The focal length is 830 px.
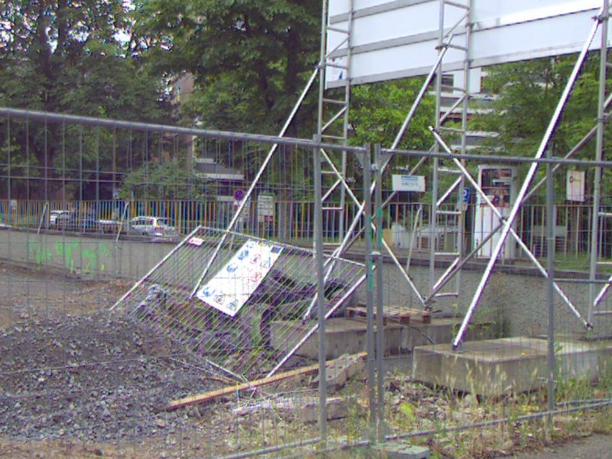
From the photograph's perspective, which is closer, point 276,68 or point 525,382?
point 525,382

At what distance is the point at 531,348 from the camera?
26.9ft

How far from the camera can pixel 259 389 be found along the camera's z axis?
25.6 feet

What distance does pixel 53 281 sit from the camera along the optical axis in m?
17.4

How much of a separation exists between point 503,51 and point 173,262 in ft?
25.5

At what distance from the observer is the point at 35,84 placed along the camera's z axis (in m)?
27.8

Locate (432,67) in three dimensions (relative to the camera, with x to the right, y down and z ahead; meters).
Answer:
(1.48, -1.92, 10.81)

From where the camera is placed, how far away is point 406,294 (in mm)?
12100

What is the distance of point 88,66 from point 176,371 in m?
21.3

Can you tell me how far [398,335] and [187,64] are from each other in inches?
495

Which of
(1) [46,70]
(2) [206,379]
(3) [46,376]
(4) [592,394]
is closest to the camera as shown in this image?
(3) [46,376]

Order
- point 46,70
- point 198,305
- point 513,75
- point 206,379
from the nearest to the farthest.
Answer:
point 206,379 → point 198,305 → point 46,70 → point 513,75

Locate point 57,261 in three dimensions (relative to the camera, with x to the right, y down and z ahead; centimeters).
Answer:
(-610, 76, 1975)

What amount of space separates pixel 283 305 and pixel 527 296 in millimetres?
3006

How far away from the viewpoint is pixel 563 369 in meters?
8.41

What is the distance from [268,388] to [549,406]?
106 inches

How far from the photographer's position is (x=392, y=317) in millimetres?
9887

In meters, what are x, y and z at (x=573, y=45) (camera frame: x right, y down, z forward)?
(2.85, -1.95, 10.01)

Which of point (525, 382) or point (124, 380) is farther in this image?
point (525, 382)

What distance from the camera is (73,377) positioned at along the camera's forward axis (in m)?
6.68

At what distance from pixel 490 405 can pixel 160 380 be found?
9.04 ft

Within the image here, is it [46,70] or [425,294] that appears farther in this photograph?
[46,70]

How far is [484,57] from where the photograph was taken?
11.0 metres
